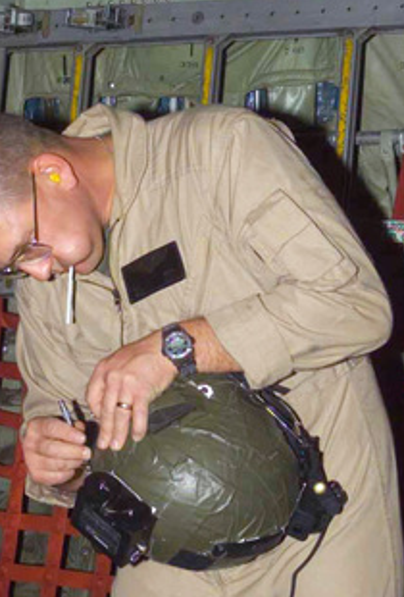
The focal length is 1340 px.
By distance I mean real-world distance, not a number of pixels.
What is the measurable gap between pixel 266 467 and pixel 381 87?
11.7ft

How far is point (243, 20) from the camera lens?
225 inches

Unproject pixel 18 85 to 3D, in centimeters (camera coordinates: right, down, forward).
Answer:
(-92, -107, 663)

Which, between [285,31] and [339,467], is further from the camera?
[285,31]

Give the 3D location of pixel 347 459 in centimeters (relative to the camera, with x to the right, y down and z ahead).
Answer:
(32, 36, 300)

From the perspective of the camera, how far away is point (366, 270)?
9.11ft

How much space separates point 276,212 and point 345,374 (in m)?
0.46

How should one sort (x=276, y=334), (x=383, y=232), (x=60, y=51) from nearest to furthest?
1. (x=276, y=334)
2. (x=383, y=232)
3. (x=60, y=51)

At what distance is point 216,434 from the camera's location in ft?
9.29

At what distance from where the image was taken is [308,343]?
8.96 feet

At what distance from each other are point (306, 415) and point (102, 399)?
1.79ft

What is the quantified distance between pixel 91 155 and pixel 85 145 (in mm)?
35

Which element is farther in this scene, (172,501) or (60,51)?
(60,51)

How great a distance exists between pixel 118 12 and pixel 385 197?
4.71 ft

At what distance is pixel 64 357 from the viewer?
327 cm

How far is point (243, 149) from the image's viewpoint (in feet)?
9.52

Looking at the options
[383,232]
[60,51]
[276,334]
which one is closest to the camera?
[276,334]

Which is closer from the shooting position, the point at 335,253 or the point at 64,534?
the point at 335,253

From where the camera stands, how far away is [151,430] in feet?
9.32

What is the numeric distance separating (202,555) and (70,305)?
646 millimetres

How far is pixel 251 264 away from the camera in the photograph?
9.73 ft

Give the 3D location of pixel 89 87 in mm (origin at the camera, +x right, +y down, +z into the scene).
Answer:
(-500, -937, 5906)

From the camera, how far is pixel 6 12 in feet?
19.7
